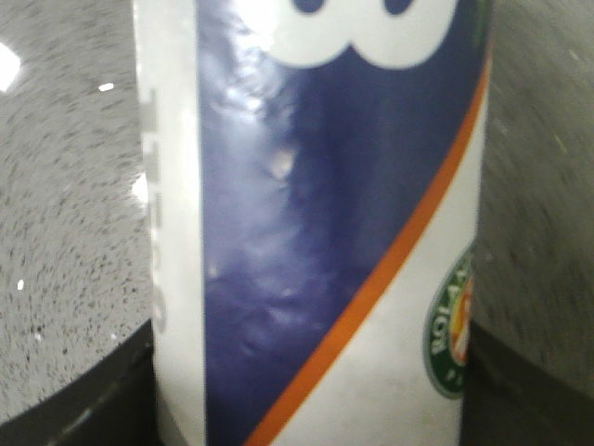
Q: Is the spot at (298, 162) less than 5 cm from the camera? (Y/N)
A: N
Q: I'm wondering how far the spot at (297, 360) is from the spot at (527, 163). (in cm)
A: roughly 15.0 cm
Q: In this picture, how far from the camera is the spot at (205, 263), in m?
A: roughly 0.077 m
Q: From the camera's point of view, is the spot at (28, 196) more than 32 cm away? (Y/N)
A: N
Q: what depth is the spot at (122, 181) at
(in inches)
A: roughly 8.3 in
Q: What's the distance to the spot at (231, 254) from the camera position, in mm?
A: roughly 75 mm
